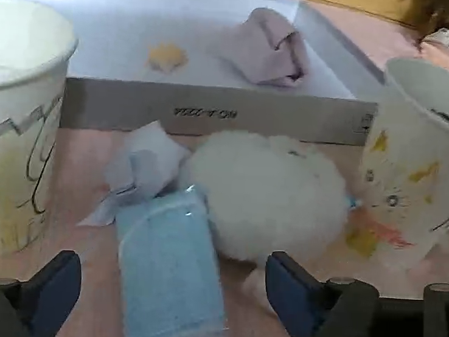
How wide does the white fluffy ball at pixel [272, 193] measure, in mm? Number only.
66
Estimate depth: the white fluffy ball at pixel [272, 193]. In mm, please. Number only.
186
